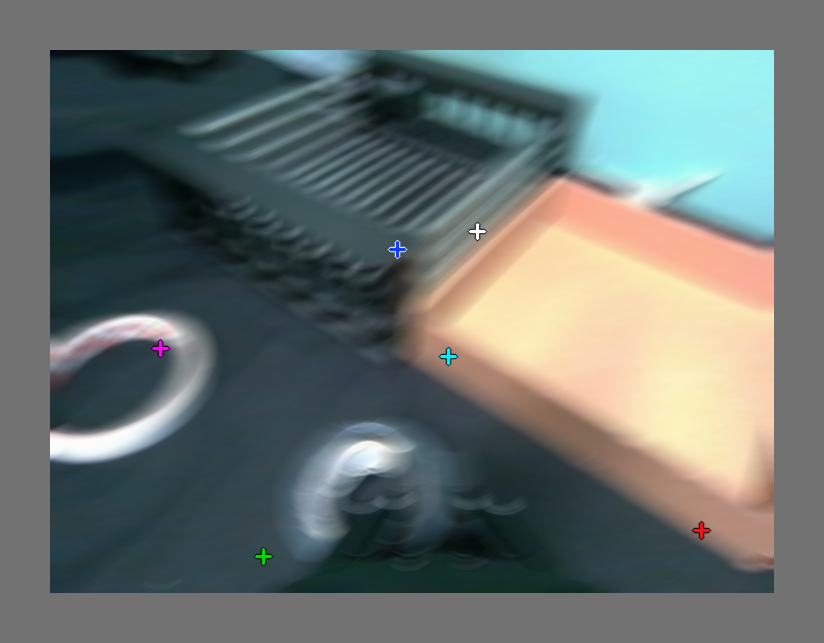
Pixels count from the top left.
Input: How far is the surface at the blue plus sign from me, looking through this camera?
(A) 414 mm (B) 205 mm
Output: B
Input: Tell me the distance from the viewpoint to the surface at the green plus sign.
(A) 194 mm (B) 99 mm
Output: A
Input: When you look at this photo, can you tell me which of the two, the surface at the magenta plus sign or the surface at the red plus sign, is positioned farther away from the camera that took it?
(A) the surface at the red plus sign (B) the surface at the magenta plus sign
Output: B
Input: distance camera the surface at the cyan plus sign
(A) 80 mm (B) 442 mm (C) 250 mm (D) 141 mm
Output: C
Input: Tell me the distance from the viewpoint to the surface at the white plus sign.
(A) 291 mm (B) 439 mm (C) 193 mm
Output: A
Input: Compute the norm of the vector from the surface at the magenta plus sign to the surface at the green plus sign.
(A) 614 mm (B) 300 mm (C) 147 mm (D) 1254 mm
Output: C
